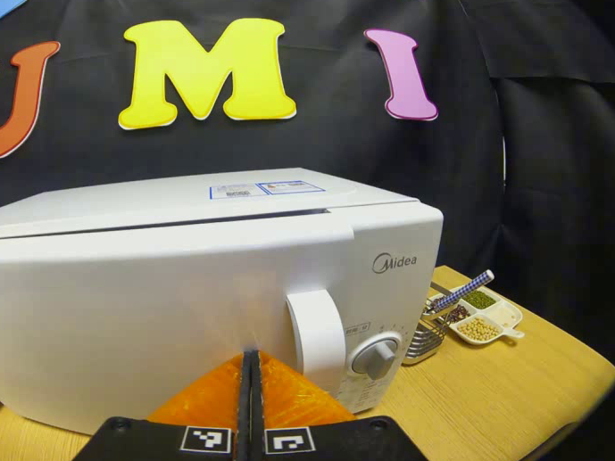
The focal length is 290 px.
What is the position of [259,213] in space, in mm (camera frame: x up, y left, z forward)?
(10, 25, 145)

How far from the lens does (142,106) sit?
0.41 m

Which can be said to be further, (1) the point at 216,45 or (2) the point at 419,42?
(2) the point at 419,42

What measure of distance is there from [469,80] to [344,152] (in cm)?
52.6

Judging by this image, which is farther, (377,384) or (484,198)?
(484,198)

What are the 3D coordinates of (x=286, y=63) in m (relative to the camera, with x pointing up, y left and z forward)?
(0.393, 0.029, 0.500)

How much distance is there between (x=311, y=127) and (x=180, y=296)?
0.52m

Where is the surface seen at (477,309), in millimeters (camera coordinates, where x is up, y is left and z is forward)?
(-145, -285, 395)

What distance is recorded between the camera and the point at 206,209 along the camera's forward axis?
5.68 inches

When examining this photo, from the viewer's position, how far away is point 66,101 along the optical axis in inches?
13.30

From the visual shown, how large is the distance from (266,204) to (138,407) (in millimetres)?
177

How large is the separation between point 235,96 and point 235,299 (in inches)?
19.41

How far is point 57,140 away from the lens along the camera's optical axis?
0.35 metres

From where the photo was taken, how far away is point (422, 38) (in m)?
0.58

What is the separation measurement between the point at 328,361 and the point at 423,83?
0.76m

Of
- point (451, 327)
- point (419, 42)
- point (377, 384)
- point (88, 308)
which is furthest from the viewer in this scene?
point (419, 42)

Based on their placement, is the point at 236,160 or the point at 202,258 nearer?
the point at 202,258

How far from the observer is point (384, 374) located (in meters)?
0.17

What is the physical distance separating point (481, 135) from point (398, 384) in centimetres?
76.9

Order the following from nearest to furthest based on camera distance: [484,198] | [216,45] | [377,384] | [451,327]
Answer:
1. [377,384]
2. [451,327]
3. [216,45]
4. [484,198]

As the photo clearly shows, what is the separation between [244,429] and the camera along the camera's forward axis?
0.232 ft

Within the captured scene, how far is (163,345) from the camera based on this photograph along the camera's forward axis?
0.12 metres

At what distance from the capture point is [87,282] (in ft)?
0.33
